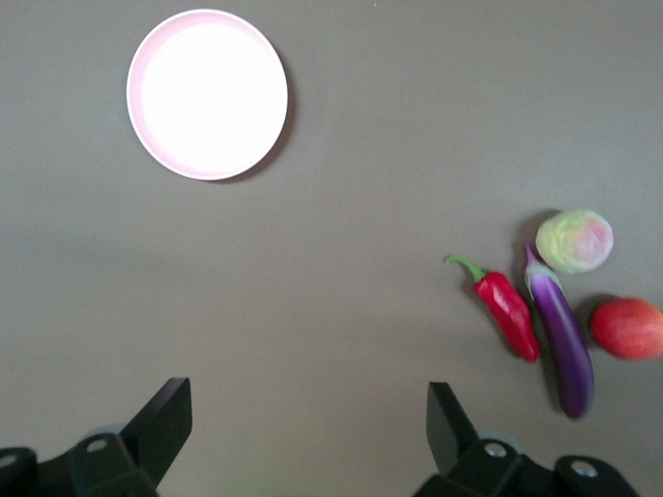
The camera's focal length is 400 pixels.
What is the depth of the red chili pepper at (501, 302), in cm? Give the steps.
Real span ≈ 15.0 cm
Opposite edges: (468, 259), (539, 350)
Span in the image = √((539 - 468)² + (350 - 259)²) = 115 px
Depth = focal length · real span / span in the image = 400 · 15.0 / 115 = 52.2 cm
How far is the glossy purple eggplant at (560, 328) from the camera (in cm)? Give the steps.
Real span ≈ 4.1 cm
Opposite edges: (546, 333), (579, 323)
Span in the image = √((579 - 546)² + (333 - 323)²) = 34 px
Depth = focal length · real span / span in the image = 400 · 4.1 / 34 = 48.2 cm
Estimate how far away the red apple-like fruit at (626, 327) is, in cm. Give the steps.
Real span ≈ 7.2 cm
Opposite edges: (626, 298), (626, 358)
Span in the image = 358 - 298 = 60 px
Depth = focal length · real span / span in the image = 400 · 7.2 / 60 = 48.0 cm
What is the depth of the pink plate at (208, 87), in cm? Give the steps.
Real span ≈ 19.8 cm
Opposite edges: (126, 94), (287, 94)
Span in the image = 287 - 126 = 161 px
Depth = focal length · real span / span in the image = 400 · 19.8 / 161 = 49.2 cm
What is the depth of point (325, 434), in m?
0.571
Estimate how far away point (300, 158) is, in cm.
51.4
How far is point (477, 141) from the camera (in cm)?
50.2
